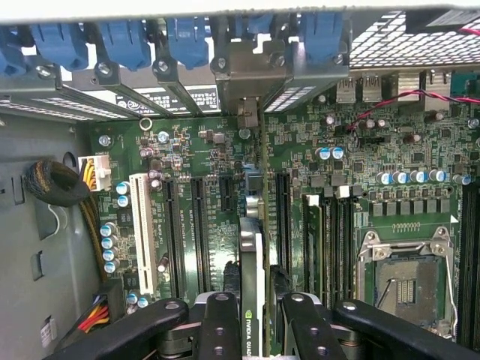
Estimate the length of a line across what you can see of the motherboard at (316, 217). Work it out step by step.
Physical size ≈ 27.5 cm
Opposite edges: (100, 211), (461, 221)
Apparent size = √((461 − 100)² + (221 − 211)²) = 361 px
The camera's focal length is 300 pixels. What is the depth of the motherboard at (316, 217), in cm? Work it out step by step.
Depth = focal length × physical size / apparent size = 300 × 27.5 / 361 = 22.9 cm
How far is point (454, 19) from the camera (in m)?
0.08
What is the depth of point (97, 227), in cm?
21.5
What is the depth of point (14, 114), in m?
0.14
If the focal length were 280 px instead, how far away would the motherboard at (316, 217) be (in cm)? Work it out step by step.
Depth = focal length × physical size / apparent size = 280 × 27.5 / 361 = 21.3 cm
